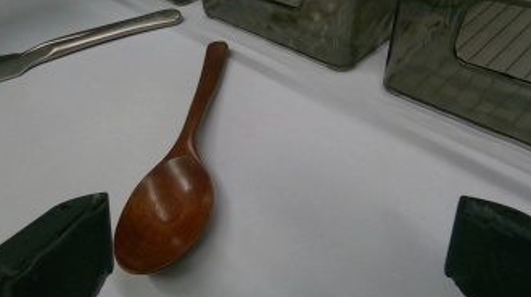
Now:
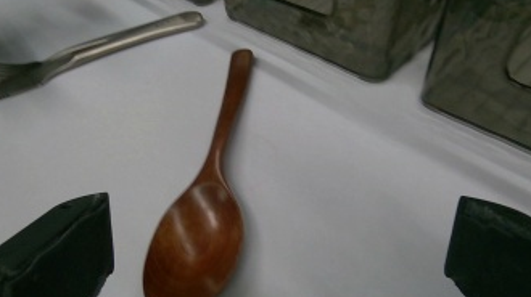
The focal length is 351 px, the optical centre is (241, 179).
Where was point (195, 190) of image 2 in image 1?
[168, 163]
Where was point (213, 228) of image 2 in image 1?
[185, 197]
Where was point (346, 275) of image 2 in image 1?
[312, 238]
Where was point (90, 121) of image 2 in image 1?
[68, 106]
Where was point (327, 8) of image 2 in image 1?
[296, 1]
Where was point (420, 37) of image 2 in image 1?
[382, 31]
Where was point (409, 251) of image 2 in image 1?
[371, 215]
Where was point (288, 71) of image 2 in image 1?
[262, 62]
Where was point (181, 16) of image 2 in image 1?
[160, 13]
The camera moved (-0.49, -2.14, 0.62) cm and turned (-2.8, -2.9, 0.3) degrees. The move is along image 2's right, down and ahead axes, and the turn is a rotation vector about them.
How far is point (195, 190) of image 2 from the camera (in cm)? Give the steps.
Same point in image 1: (168, 163)
Lens distortion: small
Corrected for the turn = (168, 163) rotated by (2.8, 2.9, -0.3) degrees = (186, 146)
Shift in y = 146 − 190 = -44 px
Pixels from centre = 146 − 179 = -33 px
Depth = (focal length × move down − pixels from centre × move ahead) ÷ shift = (351 × (-2.14) − (-33) × 0.62) ÷ (-44) = (-751.14 − (-20.46)) ÷ (-44) = -730.68 ÷ (-44) = 16.6 cm
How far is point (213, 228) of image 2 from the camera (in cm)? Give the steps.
Same point in image 1: (185, 197)
Lens distortion: small
Corrected for the turn = (185, 197) rotated by (2.8, 2.9, -0.3) degrees = (203, 180)
Shift in y = 180 − 228 = -48 px
Pixels from centre = 180 − 179 = 1 px
Depth = (focal length × move down − pixels from centre × move ahead) ÷ shift = (351 × (-2.14) − 1 × 0.62) ÷ (-48) = (-751.14 − 0.62) ÷ (-48) = -751.76 ÷ (-48) = 15.7 cm
